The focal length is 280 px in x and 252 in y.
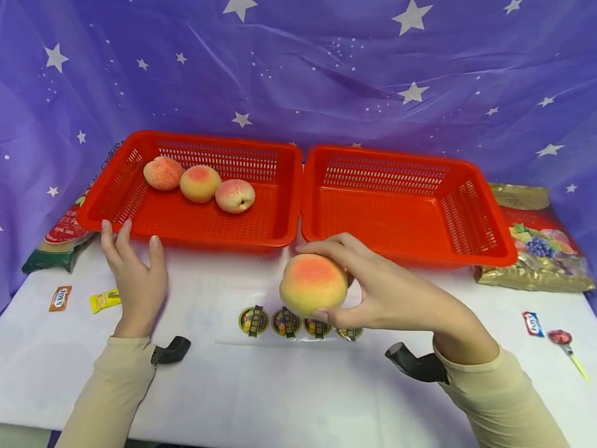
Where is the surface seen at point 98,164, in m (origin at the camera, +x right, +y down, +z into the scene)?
(-0.430, -0.142, 0.583)

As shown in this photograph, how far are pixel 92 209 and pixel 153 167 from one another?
15.1 centimetres

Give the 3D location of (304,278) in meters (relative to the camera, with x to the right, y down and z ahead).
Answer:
(0.006, 0.060, 0.286)

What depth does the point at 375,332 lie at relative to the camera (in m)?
0.464

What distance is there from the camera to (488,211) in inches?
20.84

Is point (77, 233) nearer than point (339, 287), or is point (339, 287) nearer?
point (339, 287)

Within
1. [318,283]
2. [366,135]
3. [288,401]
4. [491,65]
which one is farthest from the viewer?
[366,135]

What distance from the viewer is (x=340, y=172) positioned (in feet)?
2.087

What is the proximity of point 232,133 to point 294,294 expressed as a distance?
0.453 meters

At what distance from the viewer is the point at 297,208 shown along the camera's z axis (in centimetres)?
48.3

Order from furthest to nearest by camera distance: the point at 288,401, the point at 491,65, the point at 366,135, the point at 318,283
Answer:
1. the point at 366,135
2. the point at 491,65
3. the point at 288,401
4. the point at 318,283

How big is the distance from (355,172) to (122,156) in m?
0.470

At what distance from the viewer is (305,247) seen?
310 millimetres

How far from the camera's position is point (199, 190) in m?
0.542

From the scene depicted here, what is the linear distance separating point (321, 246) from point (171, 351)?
27.8cm

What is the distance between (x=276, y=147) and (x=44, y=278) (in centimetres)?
48.9

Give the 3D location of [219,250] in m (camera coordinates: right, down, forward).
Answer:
(-0.151, 0.056, 0.532)

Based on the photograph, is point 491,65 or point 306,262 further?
point 491,65

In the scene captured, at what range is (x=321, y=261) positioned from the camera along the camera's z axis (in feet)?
0.966

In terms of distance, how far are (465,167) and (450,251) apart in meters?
0.187

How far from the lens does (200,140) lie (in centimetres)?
57.1

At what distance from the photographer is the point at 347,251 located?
0.955ft

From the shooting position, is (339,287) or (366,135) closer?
(339,287)
